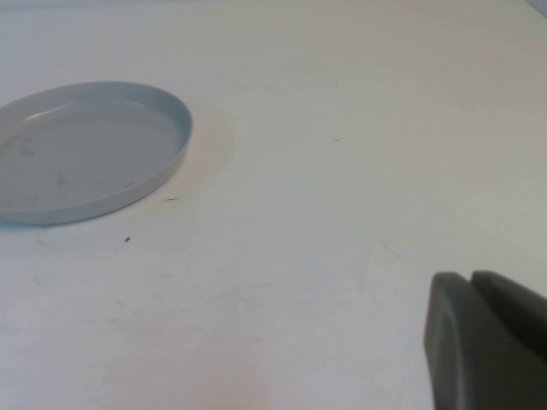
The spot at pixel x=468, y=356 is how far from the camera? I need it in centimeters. Roughly 8.2 centimetres
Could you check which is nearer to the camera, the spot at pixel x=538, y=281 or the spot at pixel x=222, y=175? The spot at pixel x=538, y=281
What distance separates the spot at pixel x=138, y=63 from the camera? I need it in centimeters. Roughly 58.0 centimetres
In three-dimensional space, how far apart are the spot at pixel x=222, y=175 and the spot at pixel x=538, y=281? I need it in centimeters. Roughly 23.0 centimetres
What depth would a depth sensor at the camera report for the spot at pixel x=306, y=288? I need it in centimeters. Roughly 31.2 centimetres
